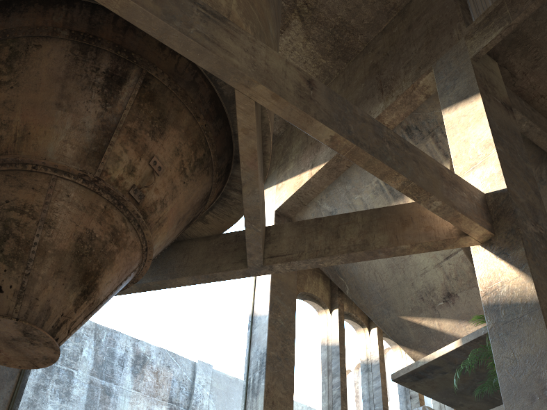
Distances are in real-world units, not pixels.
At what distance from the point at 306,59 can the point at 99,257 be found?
7794 millimetres

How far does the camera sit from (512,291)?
20.3 ft

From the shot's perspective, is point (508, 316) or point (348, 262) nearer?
point (508, 316)

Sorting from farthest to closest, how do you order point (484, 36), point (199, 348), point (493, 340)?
point (199, 348), point (484, 36), point (493, 340)

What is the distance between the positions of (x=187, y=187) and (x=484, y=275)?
330 cm

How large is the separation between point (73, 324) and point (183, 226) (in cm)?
183

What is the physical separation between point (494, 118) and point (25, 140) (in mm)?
5647

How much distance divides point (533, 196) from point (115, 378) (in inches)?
1798

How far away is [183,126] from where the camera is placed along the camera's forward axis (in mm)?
6026

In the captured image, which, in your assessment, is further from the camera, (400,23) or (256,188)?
(400,23)

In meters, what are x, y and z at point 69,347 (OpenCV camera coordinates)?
(-15.82, 11.02, 45.97)

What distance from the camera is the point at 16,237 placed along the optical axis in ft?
16.3

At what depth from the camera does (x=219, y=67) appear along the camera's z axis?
540cm

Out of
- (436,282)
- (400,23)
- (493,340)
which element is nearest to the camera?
(493,340)

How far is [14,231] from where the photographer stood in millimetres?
4994

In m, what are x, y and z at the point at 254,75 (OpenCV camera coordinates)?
(-0.17, -1.13, 5.52)

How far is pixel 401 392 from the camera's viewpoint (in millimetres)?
49386

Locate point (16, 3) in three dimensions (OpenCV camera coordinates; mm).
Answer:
(-2345, -1830, 5701)

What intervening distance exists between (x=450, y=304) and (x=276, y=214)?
3.70m

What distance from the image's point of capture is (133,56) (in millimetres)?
5731

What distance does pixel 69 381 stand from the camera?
43657mm

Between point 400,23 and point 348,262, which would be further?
point 400,23

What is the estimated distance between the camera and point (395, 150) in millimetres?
6414
